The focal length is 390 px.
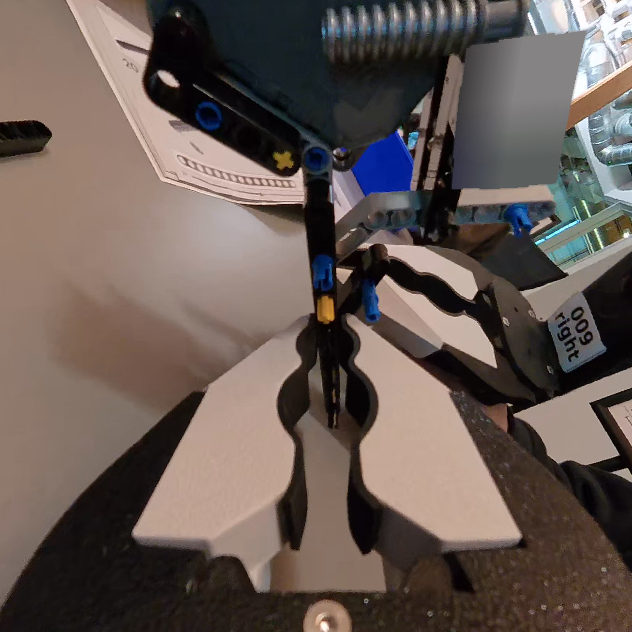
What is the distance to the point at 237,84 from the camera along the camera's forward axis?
0.089 m

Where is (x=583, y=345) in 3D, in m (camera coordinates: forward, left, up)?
(0.216, -0.153, -0.018)

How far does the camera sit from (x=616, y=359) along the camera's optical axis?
0.206m

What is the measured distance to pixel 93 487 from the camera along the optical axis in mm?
71

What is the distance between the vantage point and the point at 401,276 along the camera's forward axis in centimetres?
19.7

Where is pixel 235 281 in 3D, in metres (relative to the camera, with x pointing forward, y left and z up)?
(0.232, 0.046, 0.018)

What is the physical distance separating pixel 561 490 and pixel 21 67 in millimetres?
244

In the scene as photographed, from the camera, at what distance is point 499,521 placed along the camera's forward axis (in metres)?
0.062

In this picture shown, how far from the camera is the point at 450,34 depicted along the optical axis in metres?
0.082

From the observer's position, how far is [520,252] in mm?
1270

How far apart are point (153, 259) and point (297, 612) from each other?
16.7 centimetres

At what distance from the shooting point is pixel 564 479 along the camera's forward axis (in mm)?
338

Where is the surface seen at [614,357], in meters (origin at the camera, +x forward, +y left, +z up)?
(0.205, -0.163, -0.024)

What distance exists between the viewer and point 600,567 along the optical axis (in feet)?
0.179

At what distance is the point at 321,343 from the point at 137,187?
0.134 meters
